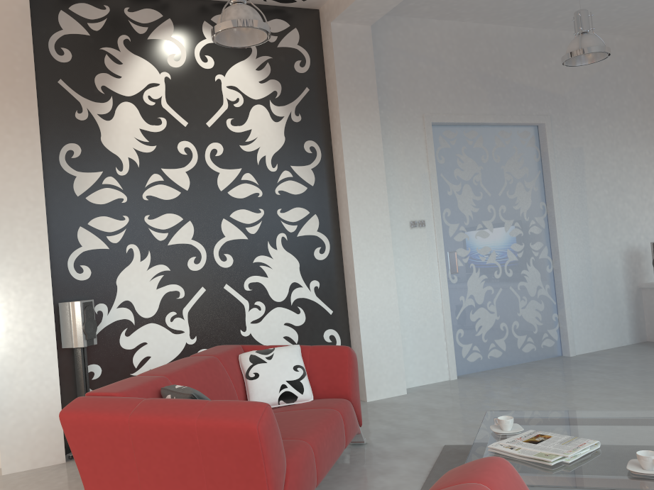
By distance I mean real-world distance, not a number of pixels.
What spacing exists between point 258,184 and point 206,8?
1523mm

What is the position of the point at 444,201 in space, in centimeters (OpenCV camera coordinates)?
(115, -43, 622)

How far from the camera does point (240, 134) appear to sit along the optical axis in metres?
5.28

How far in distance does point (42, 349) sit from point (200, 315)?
3.92 ft

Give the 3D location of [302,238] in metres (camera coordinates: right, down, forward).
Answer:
(-0.22, -0.06, 5.45)

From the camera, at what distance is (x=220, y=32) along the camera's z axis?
4065mm

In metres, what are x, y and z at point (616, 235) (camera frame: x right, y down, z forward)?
(3.20, -0.10, 7.05)

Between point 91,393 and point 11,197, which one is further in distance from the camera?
point 11,197

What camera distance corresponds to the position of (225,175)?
5198mm

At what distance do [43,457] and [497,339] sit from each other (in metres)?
4.24

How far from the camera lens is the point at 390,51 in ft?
19.5

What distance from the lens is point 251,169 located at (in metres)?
5.29

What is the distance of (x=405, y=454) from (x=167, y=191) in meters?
2.69

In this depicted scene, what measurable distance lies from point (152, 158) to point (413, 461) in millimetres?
2985

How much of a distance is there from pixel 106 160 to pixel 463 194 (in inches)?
134

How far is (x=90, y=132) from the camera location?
15.6 ft

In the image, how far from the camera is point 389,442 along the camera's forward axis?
4168 millimetres

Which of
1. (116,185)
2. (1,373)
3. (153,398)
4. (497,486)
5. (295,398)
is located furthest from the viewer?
(116,185)

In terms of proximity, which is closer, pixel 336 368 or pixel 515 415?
pixel 515 415

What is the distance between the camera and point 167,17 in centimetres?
507

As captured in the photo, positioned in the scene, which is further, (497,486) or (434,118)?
(434,118)

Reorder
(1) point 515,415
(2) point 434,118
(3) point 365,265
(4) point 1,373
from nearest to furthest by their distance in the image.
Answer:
(1) point 515,415 → (4) point 1,373 → (3) point 365,265 → (2) point 434,118

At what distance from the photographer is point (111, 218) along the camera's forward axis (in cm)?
479
